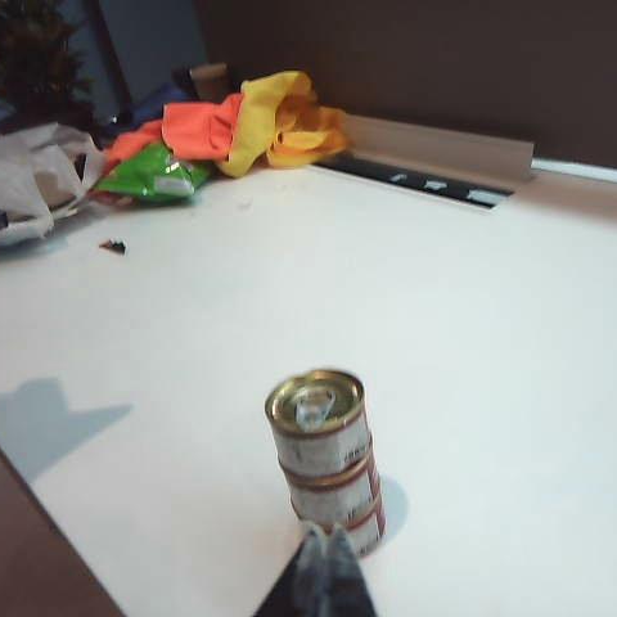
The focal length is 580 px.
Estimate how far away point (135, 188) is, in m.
0.843
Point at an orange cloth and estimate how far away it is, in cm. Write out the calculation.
Location: (198, 129)
Opposite edges: (162, 126), (234, 126)
Apparent size = 234 − 162 = 72 px
Real size ≈ 10.9 cm
Distance from the camera = focal length × real size / apparent size = 580 × 10.9 / 72 = 87.8 cm
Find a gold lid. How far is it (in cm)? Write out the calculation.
Location: (318, 401)
Opposite edges: (266, 414), (362, 390)
Apparent size = √((362 − 266)² + (414 − 390)²) = 99 px
Real size ≈ 5.3 cm
Distance from the camera = focal length × real size / apparent size = 580 × 5.3 / 99 = 31.1 cm
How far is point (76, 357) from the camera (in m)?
0.565
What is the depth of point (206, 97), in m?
1.174
